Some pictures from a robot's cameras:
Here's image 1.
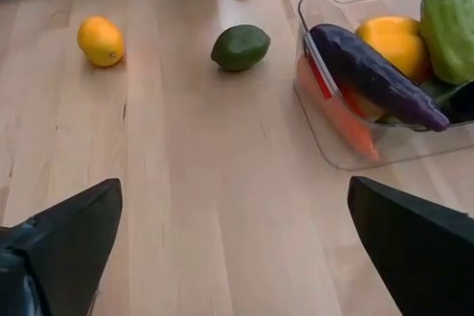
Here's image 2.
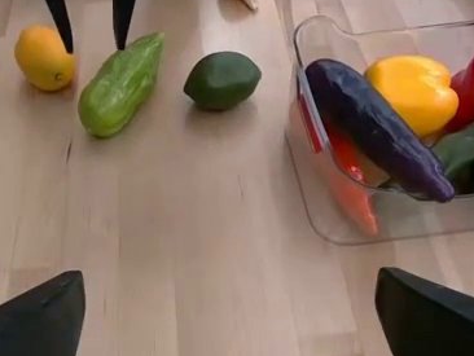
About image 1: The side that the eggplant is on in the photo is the right.
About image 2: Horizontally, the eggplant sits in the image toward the right.
